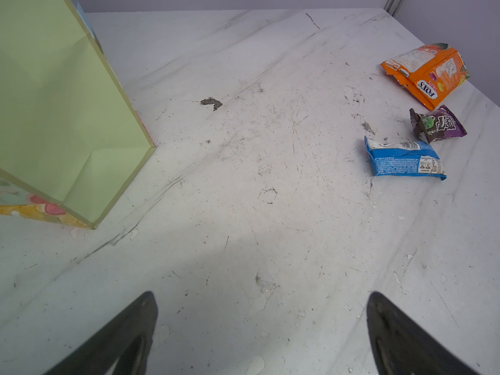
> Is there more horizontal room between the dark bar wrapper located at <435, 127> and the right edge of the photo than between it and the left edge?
no
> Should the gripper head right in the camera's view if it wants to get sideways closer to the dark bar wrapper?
yes
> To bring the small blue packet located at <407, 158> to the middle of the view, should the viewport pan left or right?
right
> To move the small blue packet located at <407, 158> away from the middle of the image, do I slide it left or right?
right
